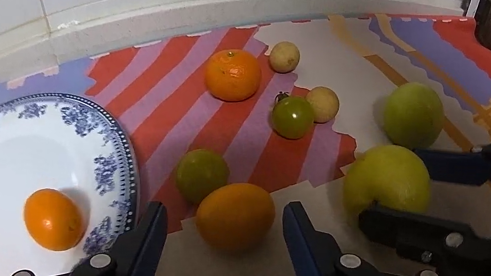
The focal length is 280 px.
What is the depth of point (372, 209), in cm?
10.8
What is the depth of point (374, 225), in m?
0.108
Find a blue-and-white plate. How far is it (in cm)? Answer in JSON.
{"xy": [61, 142], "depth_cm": 17.6}
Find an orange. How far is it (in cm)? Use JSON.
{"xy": [234, 70], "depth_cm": 19.7}
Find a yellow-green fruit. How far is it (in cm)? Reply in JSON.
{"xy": [388, 175], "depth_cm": 11.5}
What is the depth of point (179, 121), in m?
0.198
